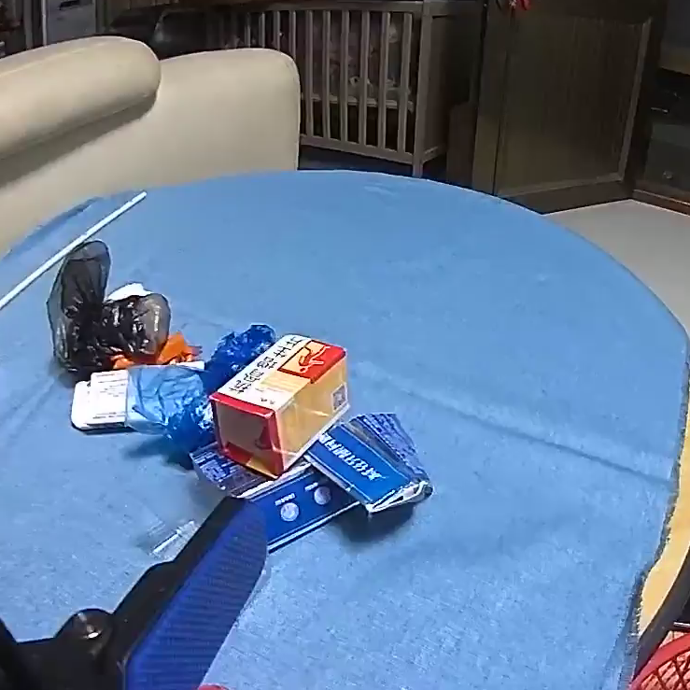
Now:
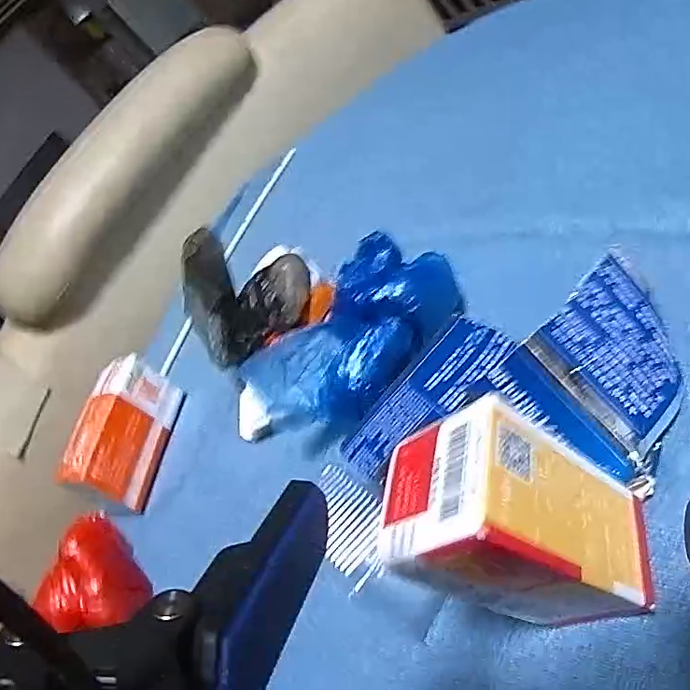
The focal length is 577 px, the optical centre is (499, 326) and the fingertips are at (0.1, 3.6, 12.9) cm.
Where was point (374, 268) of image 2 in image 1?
[255, 352]
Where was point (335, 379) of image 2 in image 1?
[191, 414]
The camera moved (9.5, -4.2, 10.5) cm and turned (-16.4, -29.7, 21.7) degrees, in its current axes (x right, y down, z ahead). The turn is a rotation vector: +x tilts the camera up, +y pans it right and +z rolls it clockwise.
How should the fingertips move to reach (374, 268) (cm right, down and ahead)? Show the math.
Same point in image 1: (255, 352)
Lens distortion: too large to triangulate
Depth by eye ~ 30.6 cm
Right of the camera ~ -6.8 cm
Down from the camera ~ -3.2 cm
From the fingertips = (right, down, depth) - fingertips = (-6.8, -3.2, 30.6) - (0.1, 3.6, 12.9) = (-6.9, -6.8, 17.7) cm
If I closed now, would that point be between the fingertips? no
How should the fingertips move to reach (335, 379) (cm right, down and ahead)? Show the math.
Same point in image 1: (191, 414)
Lens distortion: too large to triangulate
Depth by eye ~ 29.5 cm
Right of the camera ~ -8.7 cm
Down from the camera ~ 2.8 cm
From the fingertips = (right, down, depth) - fingertips = (-8.7, 2.8, 29.5) - (0.1, 3.6, 12.9) = (-8.8, -0.8, 16.6) cm
If I closed now, would that point be between the fingertips? no
